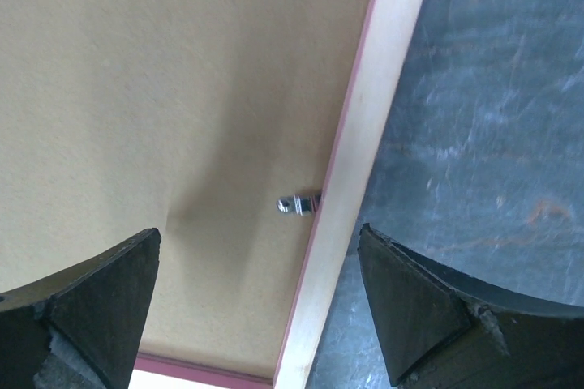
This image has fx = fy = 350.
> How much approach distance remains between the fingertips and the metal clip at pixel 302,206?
1.6 centimetres
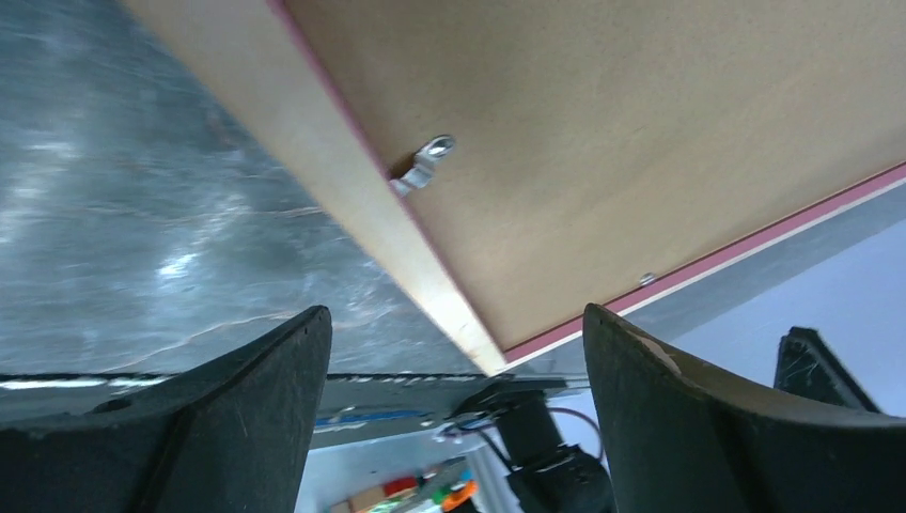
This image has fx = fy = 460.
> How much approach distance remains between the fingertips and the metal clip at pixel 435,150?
2.3 centimetres
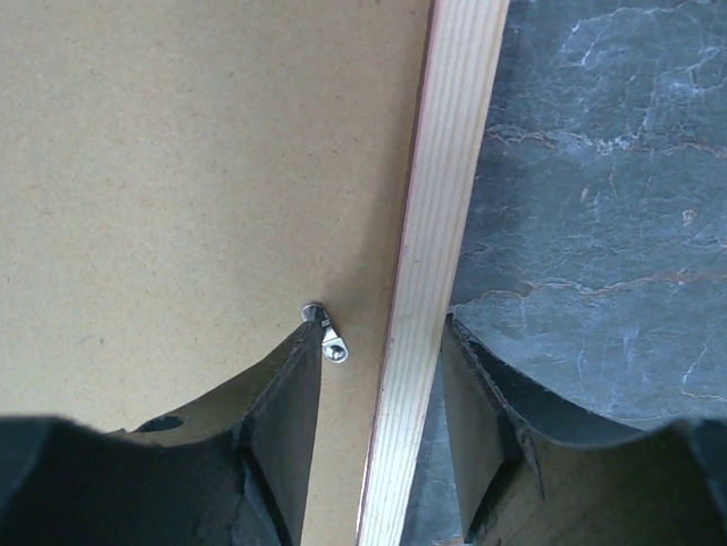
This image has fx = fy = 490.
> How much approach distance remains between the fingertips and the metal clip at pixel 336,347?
0.5 centimetres
